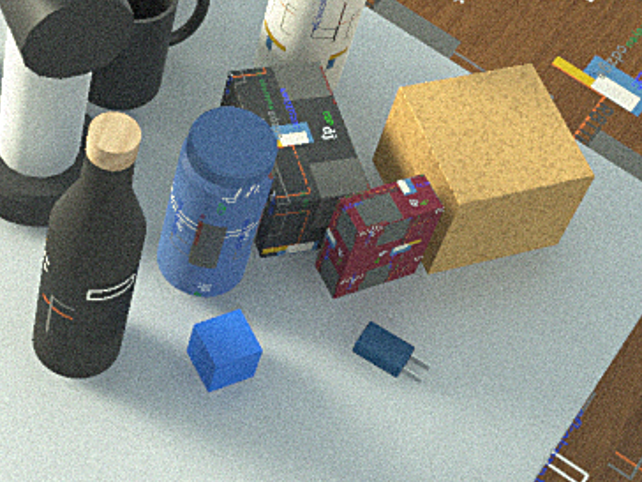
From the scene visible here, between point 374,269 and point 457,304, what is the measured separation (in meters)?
0.074

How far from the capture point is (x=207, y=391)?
3.868 ft

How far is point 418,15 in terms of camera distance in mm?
2293

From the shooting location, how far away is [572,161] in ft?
4.085

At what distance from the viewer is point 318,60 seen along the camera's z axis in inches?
50.98

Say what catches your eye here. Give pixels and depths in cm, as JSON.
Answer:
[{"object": "jar", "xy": [217, 202], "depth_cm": 112.3}]

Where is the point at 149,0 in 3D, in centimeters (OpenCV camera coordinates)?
(-12.9, -18.0, 129.1)

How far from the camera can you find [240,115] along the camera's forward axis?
1.133m

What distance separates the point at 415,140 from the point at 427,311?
0.125 metres

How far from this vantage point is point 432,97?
1.252 metres

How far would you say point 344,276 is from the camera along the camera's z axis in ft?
4.002

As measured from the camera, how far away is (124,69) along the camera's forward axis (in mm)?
1261

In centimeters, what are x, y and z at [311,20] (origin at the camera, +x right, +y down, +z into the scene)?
(-0.7, -16.1, 125.8)
